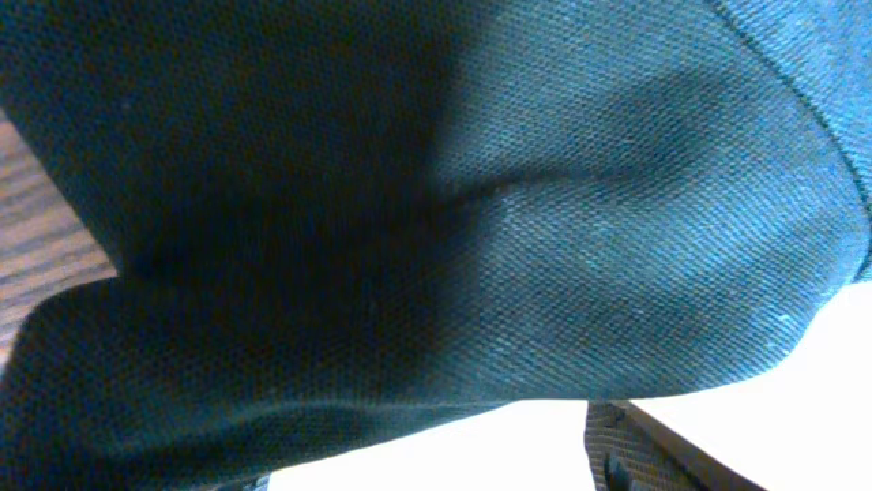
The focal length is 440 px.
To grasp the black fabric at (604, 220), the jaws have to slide right.
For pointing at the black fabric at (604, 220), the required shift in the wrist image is up.
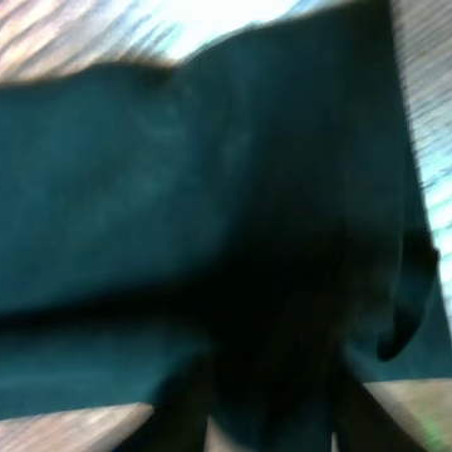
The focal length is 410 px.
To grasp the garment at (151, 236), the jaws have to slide left.
